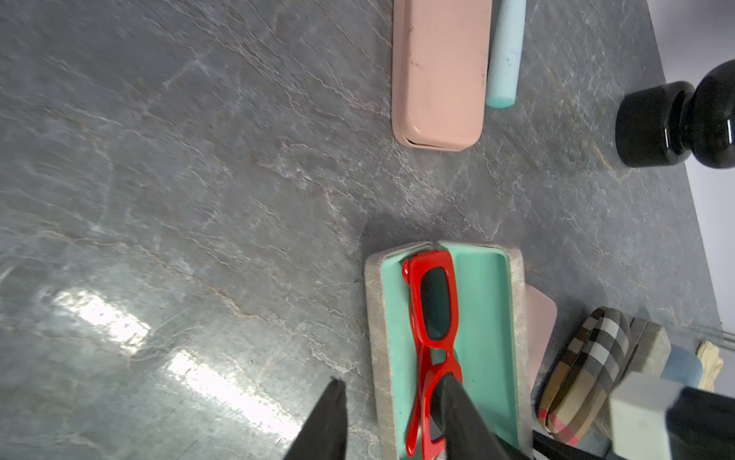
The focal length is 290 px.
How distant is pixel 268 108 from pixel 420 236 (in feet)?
0.456

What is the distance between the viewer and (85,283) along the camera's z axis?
0.513 ft

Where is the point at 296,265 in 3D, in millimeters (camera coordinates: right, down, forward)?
(-47, 22, 198)

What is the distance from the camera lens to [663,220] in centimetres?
42.3

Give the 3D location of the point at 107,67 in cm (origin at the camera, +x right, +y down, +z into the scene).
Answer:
(-12.7, -7.5, 15.2)

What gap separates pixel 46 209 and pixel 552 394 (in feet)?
1.426

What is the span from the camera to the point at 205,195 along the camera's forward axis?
0.570 ft

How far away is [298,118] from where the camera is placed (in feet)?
0.623

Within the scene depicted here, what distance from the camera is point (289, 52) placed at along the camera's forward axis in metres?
0.184

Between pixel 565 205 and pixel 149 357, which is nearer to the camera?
pixel 149 357

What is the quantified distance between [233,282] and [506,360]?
18.3 centimetres

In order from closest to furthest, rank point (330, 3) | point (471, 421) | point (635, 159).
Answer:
1. point (471, 421)
2. point (330, 3)
3. point (635, 159)

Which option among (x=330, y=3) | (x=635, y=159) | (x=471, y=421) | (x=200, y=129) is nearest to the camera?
(x=471, y=421)

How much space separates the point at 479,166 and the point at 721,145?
10.26 inches

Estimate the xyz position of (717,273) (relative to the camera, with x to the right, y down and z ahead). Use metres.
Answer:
(0.707, 0.083, 0.533)

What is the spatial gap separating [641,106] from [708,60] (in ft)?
0.543

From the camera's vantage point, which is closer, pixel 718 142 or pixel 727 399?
pixel 727 399

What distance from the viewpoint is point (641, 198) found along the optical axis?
0.386 metres

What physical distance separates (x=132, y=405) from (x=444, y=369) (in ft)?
0.613

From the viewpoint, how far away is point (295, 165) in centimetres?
19.2

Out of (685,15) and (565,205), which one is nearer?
(565,205)

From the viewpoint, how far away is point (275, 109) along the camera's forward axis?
0.604 feet

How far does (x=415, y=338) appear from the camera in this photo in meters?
0.200
